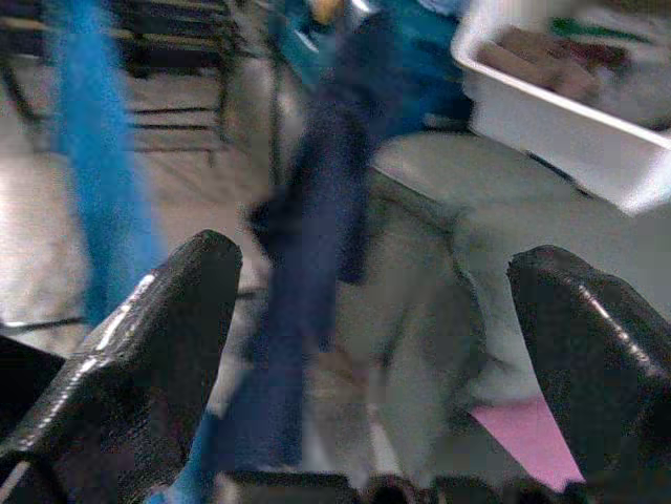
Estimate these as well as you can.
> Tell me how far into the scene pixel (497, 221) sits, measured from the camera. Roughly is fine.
Its depth is about 51 centimeters.
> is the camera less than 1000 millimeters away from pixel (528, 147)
Yep
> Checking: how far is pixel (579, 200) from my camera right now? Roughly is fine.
That's 55 centimeters.
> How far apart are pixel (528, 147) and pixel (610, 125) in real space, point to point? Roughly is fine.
11 centimeters
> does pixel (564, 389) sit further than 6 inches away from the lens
Nope
